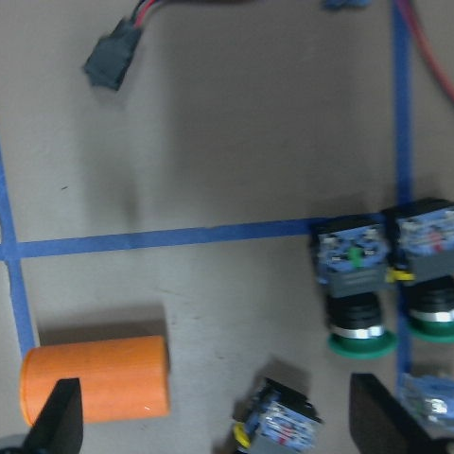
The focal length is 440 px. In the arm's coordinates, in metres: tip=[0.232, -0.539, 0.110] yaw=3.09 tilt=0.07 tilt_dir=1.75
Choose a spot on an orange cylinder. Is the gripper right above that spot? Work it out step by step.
Orange cylinder: pixel (123, 373)
Where the gripper would land: (195, 286)
Gap right in the picture ~ -0.043 m
Gap up in the picture ~ -0.037 m
Picture right, in the arm's axes = (cos(yaw), sin(yaw)) = (cos(3.09), sin(3.09)) = (-0.999, 0.052)
Picture up, in the arm's axes = (-sin(yaw), cos(yaw)) = (-0.052, -0.999)
Move = gap right * picture right + gap up * picture up = -0.043 * (-0.999, 0.052) + (-0.037) * (-0.052, -0.999) = (0.045, 0.035) m
Target = tip + move = (0.232, -0.539) + (0.045, 0.035) = (0.277, -0.504) m
Length of the move = sqrt(0.045**2 + 0.035**2) = 0.057 m
Lined up (within 0.02 m)? 0.057 >= 0.02, so no
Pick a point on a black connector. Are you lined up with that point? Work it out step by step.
Black connector: pixel (106, 66)
Where the gripper would land: (195, 286)
Gap right in the picture ~ -0.047 m
Gap up in the picture ~ 0.130 m
Picture right, in the arm's axes = (cos(yaw), sin(yaw)) = (cos(3.09), sin(3.09)) = (-0.999, 0.052)
Picture up, in the arm's axes = (-sin(yaw), cos(yaw)) = (-0.052, -0.999)
Move = gap right * picture right + gap up * picture up = -0.047 * (-0.999, 0.052) + 0.130 * (-0.052, -0.999) = (0.040, -0.132) m
Target = tip + move = (0.232, -0.539) + (0.040, -0.132) = (0.272, -0.671) m
Length of the move = sqrt(0.040**2 + (-0.132)**2) = 0.138 m
Lined up (within 0.02 m)? 0.138 >= 0.02, so no
